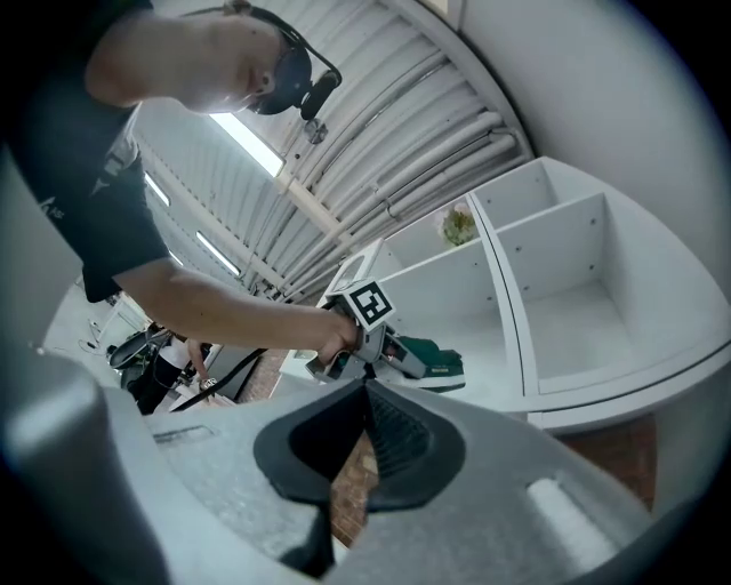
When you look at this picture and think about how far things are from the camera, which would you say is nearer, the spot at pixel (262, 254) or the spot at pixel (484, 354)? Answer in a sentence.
The nearer one is the spot at pixel (484, 354).
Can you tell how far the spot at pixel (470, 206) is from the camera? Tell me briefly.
Around 0.5 metres.
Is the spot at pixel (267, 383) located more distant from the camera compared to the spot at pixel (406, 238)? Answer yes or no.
Yes.
